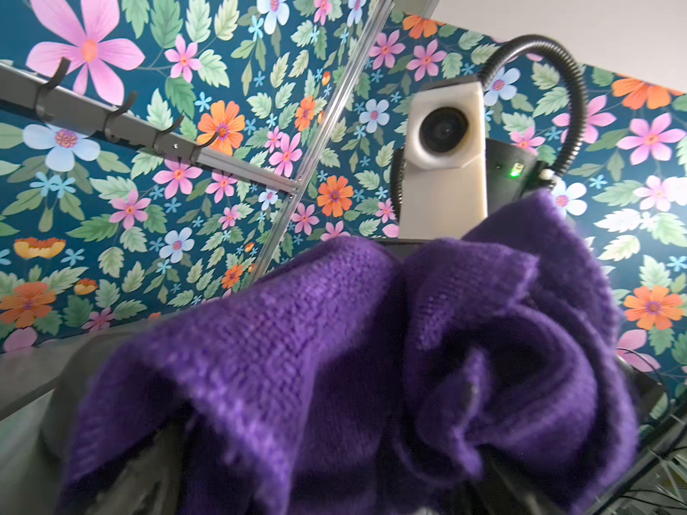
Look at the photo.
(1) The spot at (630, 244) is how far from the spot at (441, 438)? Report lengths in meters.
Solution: approx. 0.899 meters
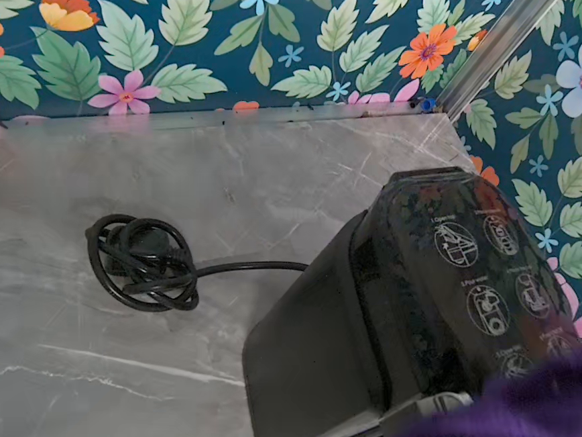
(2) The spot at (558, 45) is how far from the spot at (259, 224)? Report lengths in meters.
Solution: approx. 0.453 meters
